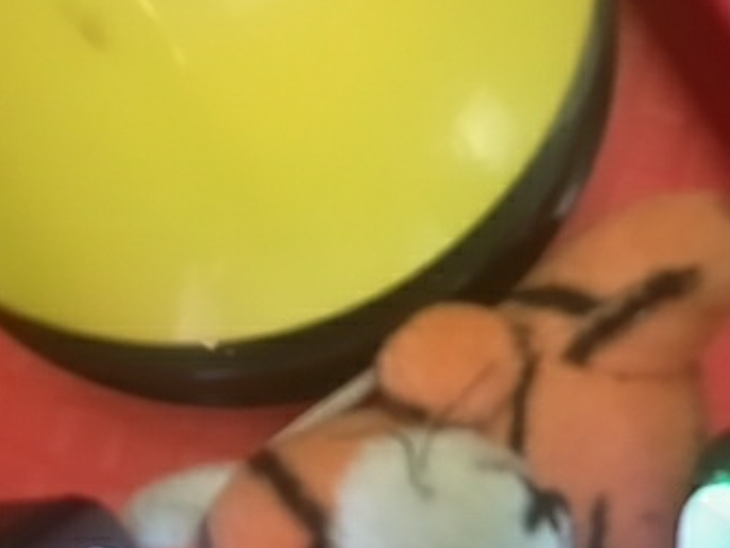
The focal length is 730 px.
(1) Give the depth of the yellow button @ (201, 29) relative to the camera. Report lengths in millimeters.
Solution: 60 mm
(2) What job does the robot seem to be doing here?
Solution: Possibly reaching for or sorting objects
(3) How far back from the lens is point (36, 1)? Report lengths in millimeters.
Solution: 60 mm
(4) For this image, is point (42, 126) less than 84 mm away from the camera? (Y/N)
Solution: Y
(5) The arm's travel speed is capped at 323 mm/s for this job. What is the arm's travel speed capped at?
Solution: The arm's travel speed is capped at 323 mm/s.
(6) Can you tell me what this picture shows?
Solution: A blurry close-up shows a round, shiny yellow object with a black rim beside an orange plush toy with black stripes and a white patch, both on a red surface.
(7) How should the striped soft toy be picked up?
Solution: Gently, by its soft body
